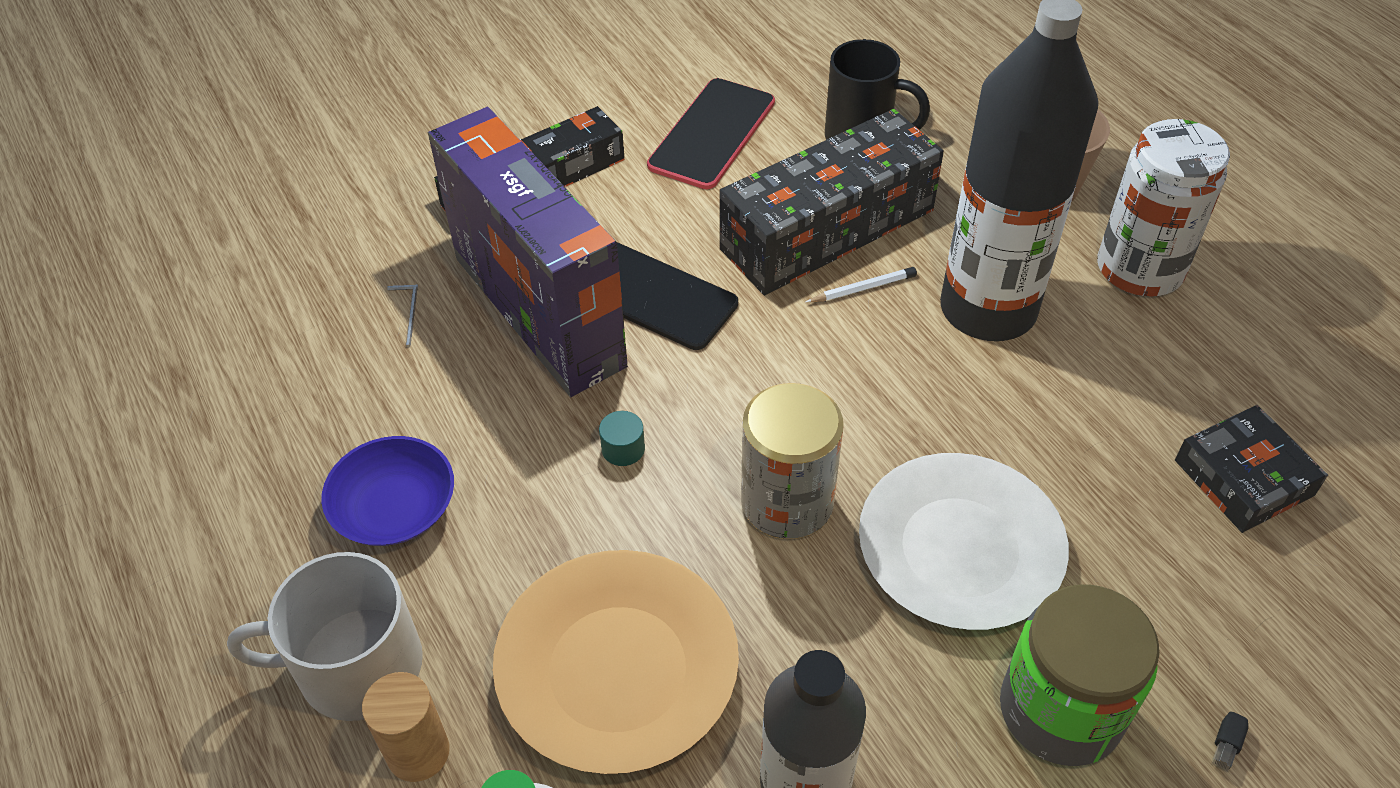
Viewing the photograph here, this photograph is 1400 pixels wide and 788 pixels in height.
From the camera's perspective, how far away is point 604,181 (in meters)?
1.263

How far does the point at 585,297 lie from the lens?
40.01 inches

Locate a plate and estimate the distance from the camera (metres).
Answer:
(615, 661), 0.934 metres

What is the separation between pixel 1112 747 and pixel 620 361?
1.630 feet

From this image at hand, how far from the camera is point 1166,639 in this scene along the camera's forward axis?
944 mm

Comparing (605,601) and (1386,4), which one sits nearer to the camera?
(605,601)

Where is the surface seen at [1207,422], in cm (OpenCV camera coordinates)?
(42.4, 2.4, 106.8)

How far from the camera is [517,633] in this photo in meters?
0.933

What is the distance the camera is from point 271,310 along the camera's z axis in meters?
1.161

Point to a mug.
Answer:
[866,95]

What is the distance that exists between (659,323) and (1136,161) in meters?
0.429

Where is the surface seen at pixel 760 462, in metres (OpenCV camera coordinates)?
(0.044, 0.050, 0.933)

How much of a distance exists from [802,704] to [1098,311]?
21.63 inches

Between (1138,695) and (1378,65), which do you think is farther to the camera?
(1378,65)

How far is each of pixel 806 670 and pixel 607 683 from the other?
21.6 cm

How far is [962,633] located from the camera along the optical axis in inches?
37.35

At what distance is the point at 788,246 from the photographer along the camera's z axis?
113.3 centimetres

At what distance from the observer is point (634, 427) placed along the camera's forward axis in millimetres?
1036

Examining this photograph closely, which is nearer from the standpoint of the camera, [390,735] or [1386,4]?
[390,735]
